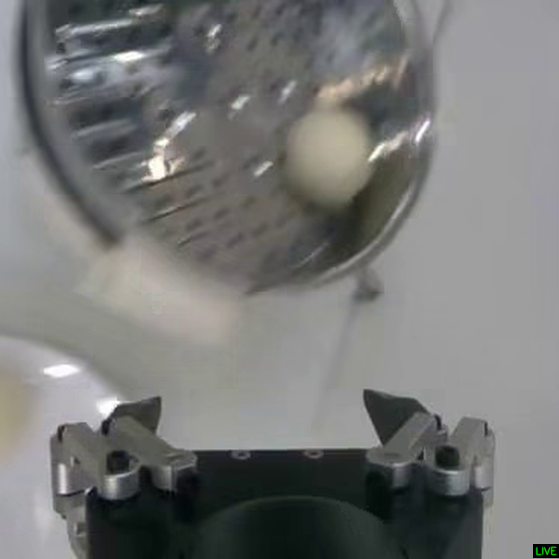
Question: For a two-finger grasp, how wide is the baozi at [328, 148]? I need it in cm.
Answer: About 6.4 centimeters

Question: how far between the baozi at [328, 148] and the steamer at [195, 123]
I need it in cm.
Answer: About 10.9 centimeters

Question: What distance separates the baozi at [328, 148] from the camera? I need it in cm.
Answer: About 39.9 centimeters

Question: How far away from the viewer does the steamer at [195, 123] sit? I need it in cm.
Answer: About 36.9 centimeters

